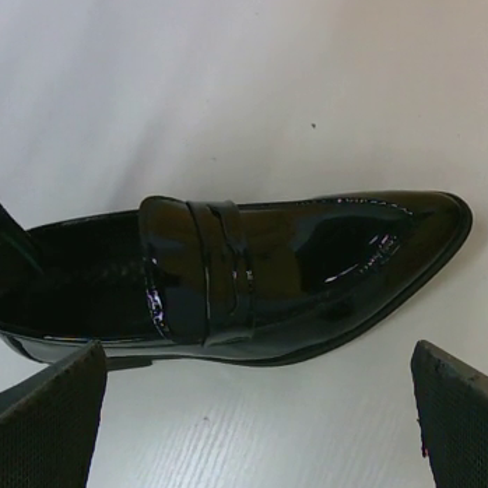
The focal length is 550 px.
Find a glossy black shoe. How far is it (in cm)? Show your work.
Position in the image: (263, 283)
Edge pixels: (221, 203), (225, 361)
Size in the image = sqrt((225 - 221)**2 + (361 - 203)**2) = 158 px
Physical size ~ 9.7 cm
Distance = focal length * physical size / size in the image = 550 * 9.7 / 158 = 33.8 cm
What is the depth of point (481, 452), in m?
0.101
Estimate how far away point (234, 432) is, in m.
0.354
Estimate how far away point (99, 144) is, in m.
0.446
